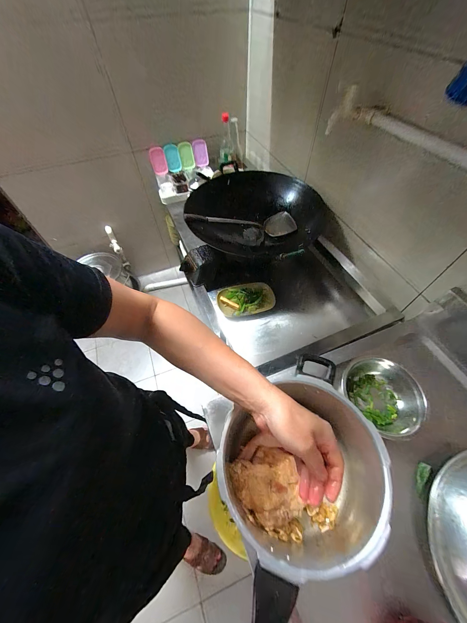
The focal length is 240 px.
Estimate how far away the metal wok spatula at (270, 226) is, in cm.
82.2
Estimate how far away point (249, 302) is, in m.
0.807
